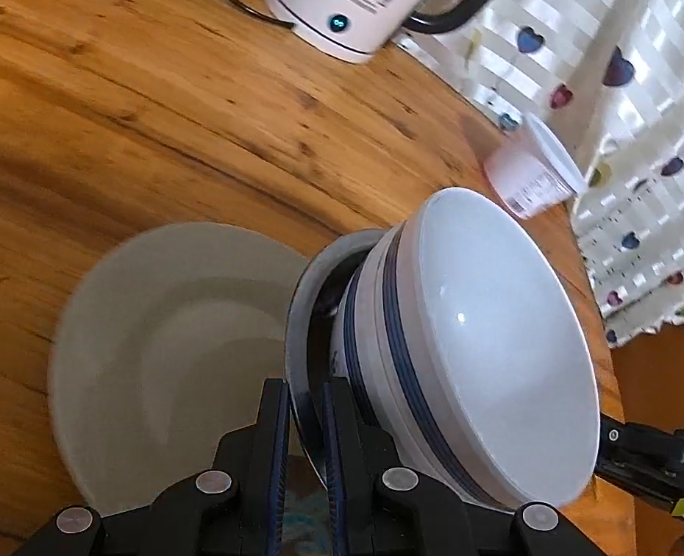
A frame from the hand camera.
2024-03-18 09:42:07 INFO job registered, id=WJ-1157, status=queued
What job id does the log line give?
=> The job id is WJ-1157.
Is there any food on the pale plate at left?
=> No, no food can be seen on the plate.
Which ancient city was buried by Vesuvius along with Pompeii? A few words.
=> Herculaneum, in Roman Italy
If I'm looking through this camera, how far away is the striped bowl seen at 484,344? Tell me briefly.
=> Roughly 6.8in.
farther from camera: the surface at 331,141 or the surface at 18,305? Tell me briefly.
=> That would be the surface at 331,141.
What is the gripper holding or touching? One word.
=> Bowl
From this vantage point, how far off is the wooden tabletop seen at 13,116? Tell me briefly.
=> Depth: 7.2in.
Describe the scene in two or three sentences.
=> A black gripper is at a tilted white bowl with blue stripes, with a grey-rimmed dish just behind it, above a wooden table. A pale round plate lies to the left, and a plastic tub stands near the table's edge. A white appliance with a black handle is at the top, beside a pale curtain or cloth patterned with hearts.
